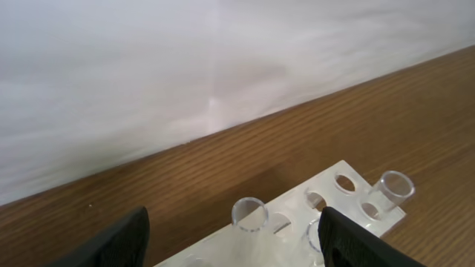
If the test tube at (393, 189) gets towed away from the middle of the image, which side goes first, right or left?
right
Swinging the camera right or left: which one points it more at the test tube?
right
